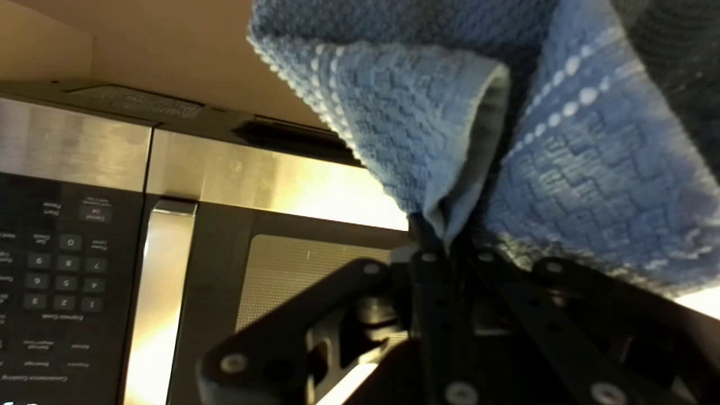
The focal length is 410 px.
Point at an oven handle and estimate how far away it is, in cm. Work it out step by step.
Position in the image: (171, 224)
Edge pixels: (137, 300), (180, 307)
Apparent size = sqrt((180 - 137)^2 + (307 - 300)^2) = 44 px
True size: about 3.9 cm
Depth = focal length * true size / apparent size = 410 * 3.9 / 44 = 36.3 cm
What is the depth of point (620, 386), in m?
0.07
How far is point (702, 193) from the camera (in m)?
0.11
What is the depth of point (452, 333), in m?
0.09
